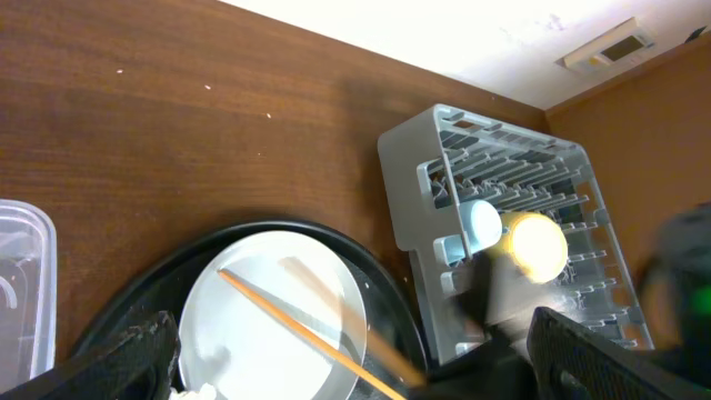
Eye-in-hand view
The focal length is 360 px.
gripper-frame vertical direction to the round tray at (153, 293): down
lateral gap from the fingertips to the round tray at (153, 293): left: 16.7 cm
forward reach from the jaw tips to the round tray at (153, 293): 16.0 cm
